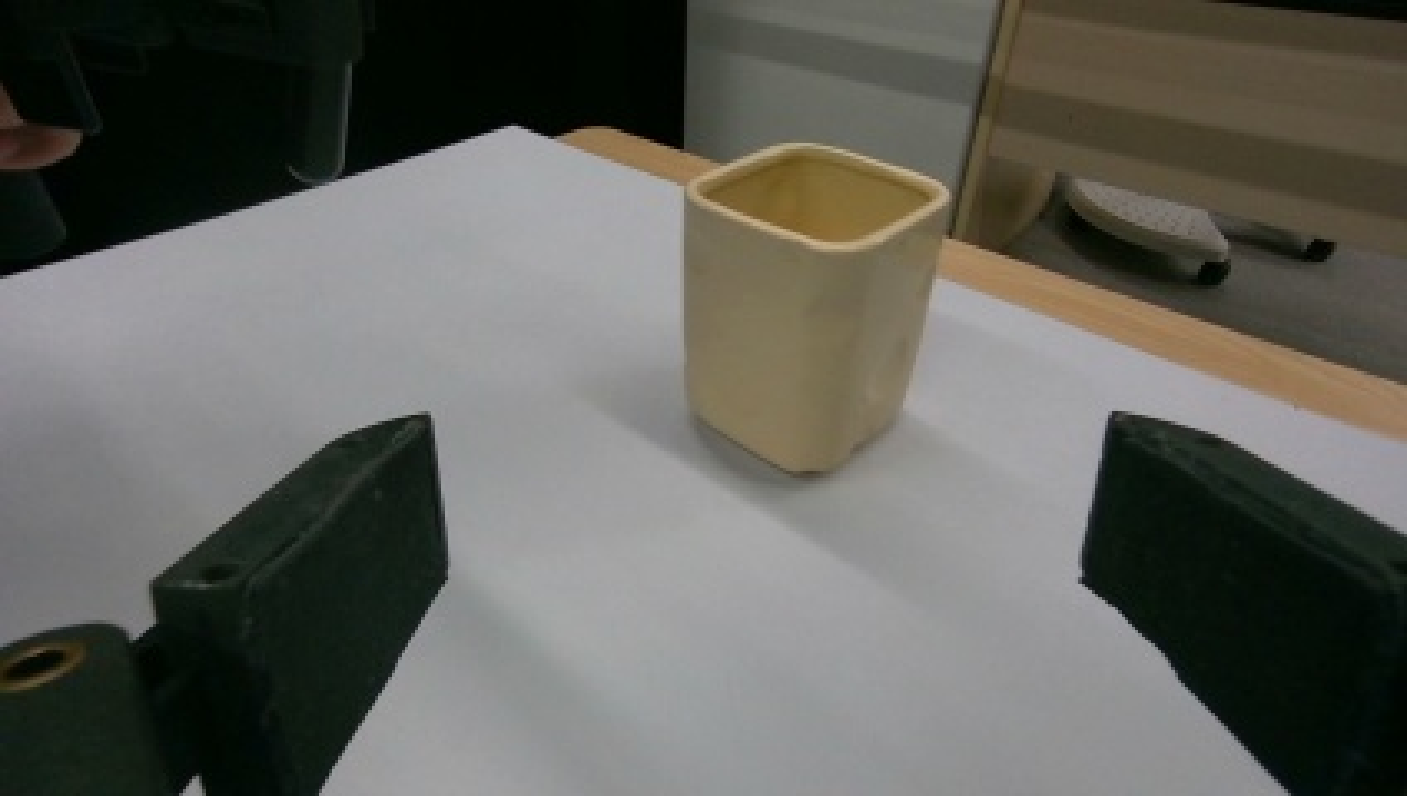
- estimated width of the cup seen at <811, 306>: 98 mm.
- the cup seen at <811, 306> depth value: 246 mm.
